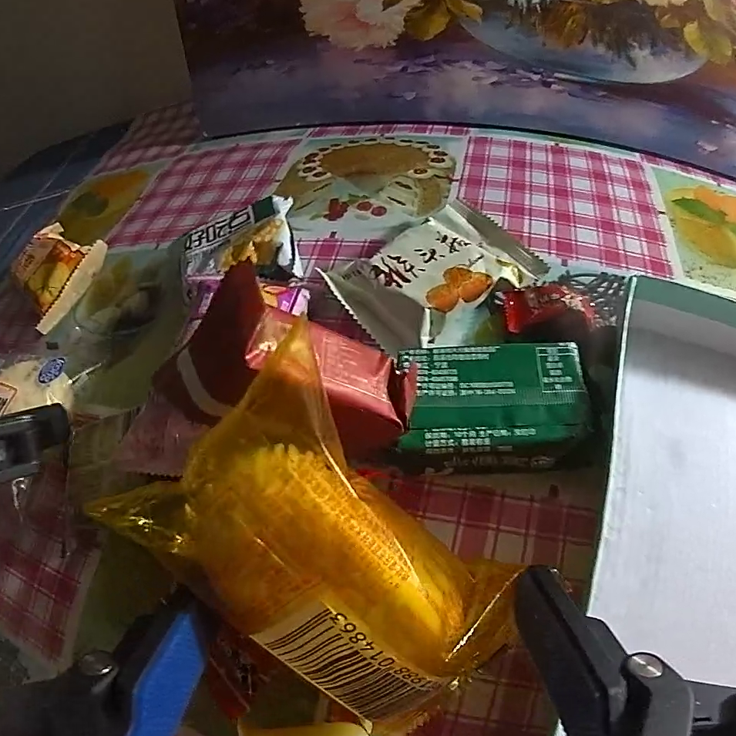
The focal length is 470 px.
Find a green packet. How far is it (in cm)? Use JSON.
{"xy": [509, 407], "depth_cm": 15.6}
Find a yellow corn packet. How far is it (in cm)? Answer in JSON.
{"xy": [311, 563], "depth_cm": 9.8}
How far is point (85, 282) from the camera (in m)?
0.261
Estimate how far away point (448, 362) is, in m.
0.167
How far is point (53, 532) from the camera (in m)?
0.194
